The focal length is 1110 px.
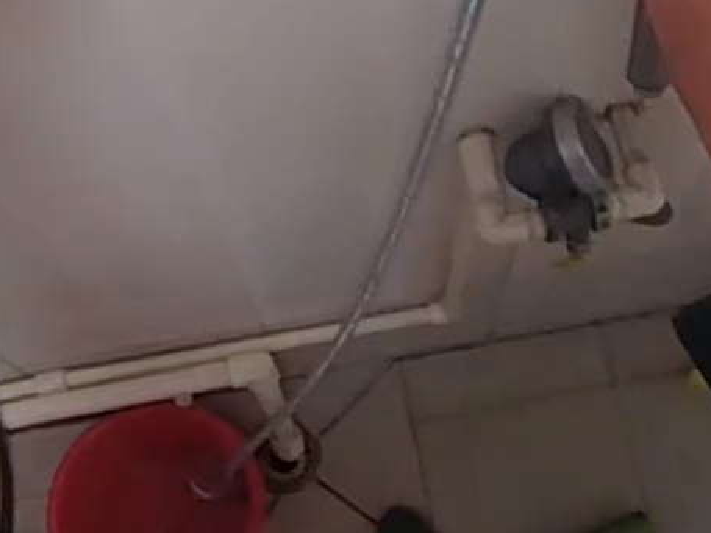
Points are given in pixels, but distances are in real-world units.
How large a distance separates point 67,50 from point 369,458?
98.1 cm

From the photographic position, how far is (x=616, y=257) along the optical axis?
1.32 metres

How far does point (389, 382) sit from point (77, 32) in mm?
966

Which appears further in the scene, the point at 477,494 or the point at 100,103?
the point at 477,494

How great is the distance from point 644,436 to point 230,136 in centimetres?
87.3

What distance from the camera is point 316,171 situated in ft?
3.16

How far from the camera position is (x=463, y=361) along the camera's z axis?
1585 millimetres

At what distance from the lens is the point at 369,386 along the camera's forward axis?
5.228 feet

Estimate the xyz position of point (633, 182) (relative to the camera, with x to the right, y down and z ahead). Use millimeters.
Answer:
(234, -71, 927)

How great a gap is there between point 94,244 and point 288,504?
0.65 metres

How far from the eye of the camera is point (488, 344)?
1.58m

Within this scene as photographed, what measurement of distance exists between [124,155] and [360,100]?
194mm

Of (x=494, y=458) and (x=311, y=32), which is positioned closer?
(x=311, y=32)

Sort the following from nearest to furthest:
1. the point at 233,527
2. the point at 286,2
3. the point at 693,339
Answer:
the point at 693,339
the point at 286,2
the point at 233,527

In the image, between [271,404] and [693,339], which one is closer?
[693,339]

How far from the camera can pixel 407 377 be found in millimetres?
1590

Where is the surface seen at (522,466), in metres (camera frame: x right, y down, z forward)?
(0.238, 0.285, 1.572)

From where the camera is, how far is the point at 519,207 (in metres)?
0.91

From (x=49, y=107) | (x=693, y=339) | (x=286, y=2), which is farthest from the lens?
(x=49, y=107)

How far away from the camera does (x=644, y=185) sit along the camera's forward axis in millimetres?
927

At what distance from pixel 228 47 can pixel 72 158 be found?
0.685 ft

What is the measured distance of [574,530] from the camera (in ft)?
5.11

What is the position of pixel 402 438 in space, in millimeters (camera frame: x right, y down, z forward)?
(68, 248, 1598)
